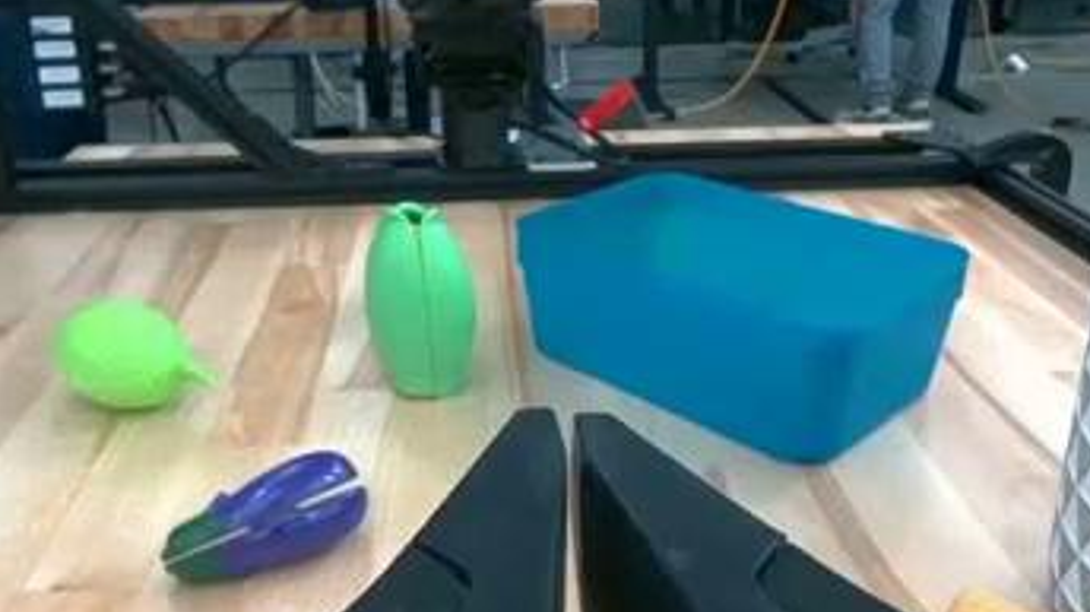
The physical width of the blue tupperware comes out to nineteen centimetres.
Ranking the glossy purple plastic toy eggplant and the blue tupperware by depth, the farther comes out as the blue tupperware.
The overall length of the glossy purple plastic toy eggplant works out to seven centimetres.
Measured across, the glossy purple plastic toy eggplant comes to three centimetres.
